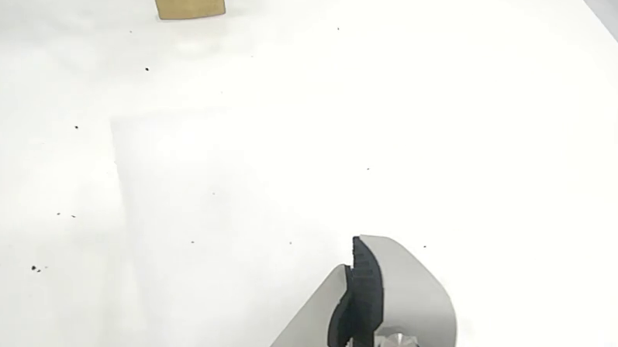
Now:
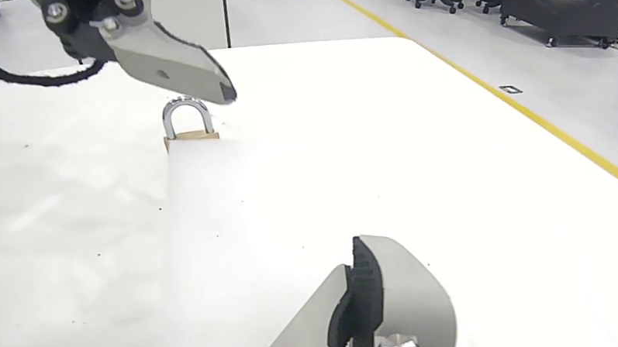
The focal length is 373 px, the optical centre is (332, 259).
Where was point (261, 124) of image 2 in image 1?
out of view
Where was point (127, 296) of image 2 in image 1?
[120, 185]
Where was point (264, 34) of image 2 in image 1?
out of view
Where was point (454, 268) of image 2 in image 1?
[484, 185]
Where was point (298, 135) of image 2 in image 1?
out of view
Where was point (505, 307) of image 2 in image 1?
[529, 235]
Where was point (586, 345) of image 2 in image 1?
[597, 284]
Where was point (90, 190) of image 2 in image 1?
[54, 33]
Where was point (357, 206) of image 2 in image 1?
[386, 94]
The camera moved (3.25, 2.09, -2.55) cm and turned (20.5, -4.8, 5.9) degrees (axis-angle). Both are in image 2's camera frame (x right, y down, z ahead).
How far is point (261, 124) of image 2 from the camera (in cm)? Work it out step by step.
Same point in image 1: out of view, so can't triangulate
Depth by eye ~ 40.2 cm
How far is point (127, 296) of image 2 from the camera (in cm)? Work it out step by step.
Same point in image 1: (120, 185)
Lens distortion: too large to triangulate
Depth by eye ~ 23.6 cm
